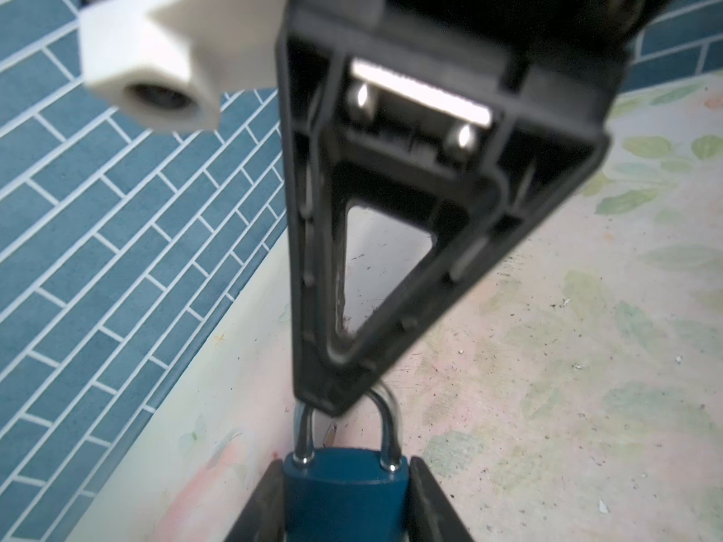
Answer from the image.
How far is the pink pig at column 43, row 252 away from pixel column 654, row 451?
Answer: No pink pig in this image
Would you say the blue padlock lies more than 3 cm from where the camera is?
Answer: Yes
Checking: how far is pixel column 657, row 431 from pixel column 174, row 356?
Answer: 59.0 cm
